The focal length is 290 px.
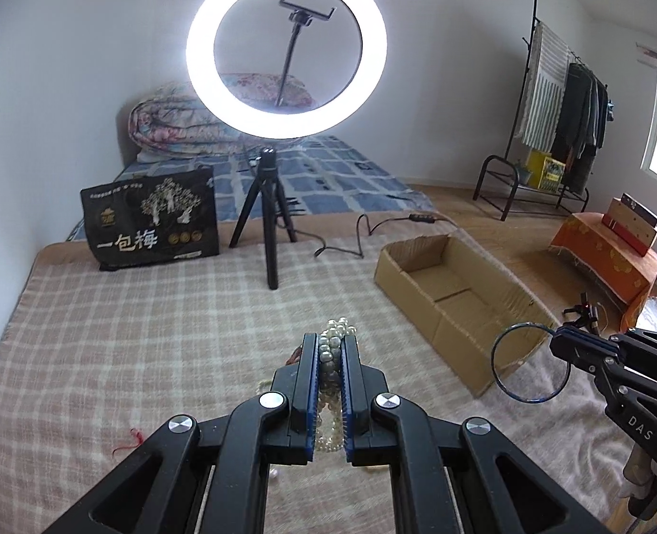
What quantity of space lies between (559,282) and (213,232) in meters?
1.532

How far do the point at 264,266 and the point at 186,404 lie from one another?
260mm

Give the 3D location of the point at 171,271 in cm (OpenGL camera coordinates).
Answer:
(-25.2, -0.6, -42.4)

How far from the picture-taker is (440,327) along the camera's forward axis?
1.103 ft

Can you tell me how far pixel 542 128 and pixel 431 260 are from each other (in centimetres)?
190.6

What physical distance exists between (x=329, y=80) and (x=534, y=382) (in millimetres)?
1629

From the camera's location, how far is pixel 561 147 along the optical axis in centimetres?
169.1

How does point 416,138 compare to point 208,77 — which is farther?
point 416,138

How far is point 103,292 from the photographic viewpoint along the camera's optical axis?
35.6 cm

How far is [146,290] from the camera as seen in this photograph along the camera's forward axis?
38.1 cm

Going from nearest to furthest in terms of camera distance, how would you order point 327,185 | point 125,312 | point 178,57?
point 125,312 → point 327,185 → point 178,57

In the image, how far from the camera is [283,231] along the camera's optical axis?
22.05 inches

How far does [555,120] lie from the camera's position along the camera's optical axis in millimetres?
1473

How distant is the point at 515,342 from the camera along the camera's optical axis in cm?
36.6

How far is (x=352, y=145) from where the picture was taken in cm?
166.9

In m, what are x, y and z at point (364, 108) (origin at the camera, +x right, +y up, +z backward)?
(0.215, 0.935, -1.546)

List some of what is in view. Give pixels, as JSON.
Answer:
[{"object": "thin dark bangle", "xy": [530, 364]}]

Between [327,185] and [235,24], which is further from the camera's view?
[235,24]
